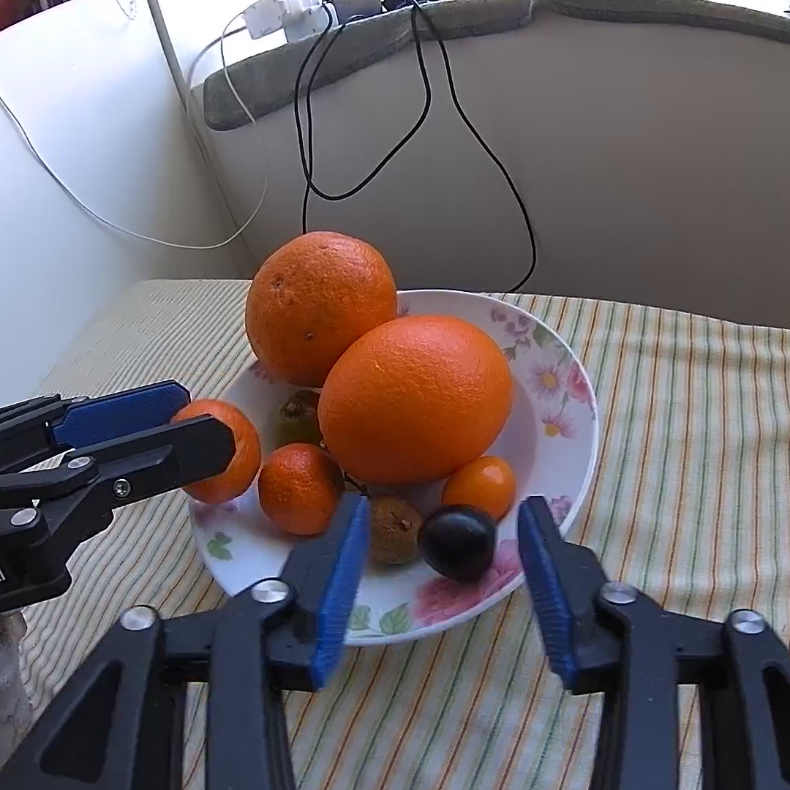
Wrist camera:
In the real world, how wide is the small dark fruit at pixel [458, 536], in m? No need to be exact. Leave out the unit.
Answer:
0.02
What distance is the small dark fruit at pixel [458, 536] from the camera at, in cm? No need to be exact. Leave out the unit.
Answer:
13
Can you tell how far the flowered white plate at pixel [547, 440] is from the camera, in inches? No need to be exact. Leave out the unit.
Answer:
7
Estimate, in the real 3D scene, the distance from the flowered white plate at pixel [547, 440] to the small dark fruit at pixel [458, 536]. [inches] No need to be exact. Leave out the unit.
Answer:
2
